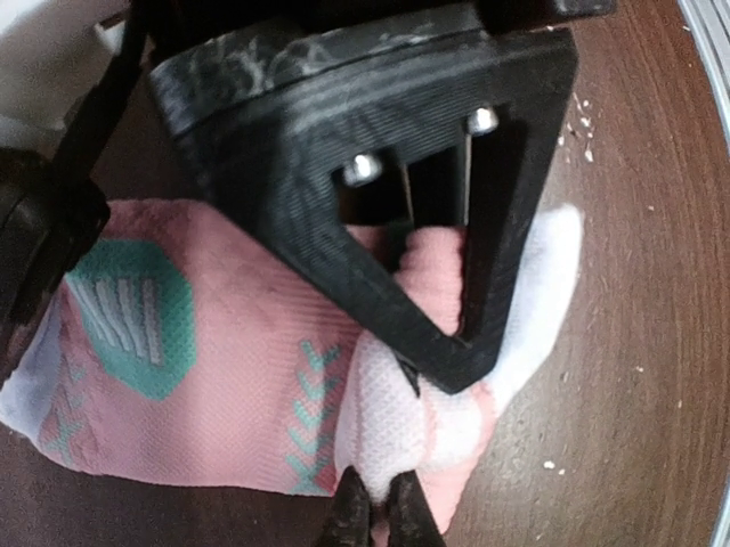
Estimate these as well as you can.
Relative to the camera, the spot at <485, 375> sits at a depth of 90 millimeters.
The range from the camera to the spot at <630, 507> is 120 millimeters.
The photo places the spot at <520, 488> at a depth of 117 millimeters.
The spot at <135, 100> has a depth from the camera of 113 millimeters.
In this image, the depth of the spot at <613, 472> is roughly 120 millimeters.
From the viewpoint of this photo, the spot at <651, 339> is 124 millimeters away.
From the spot at <613, 472> to the spot at <630, 507> it is 25 millimeters.
The depth of the spot at <627, 418> is 122 millimeters.
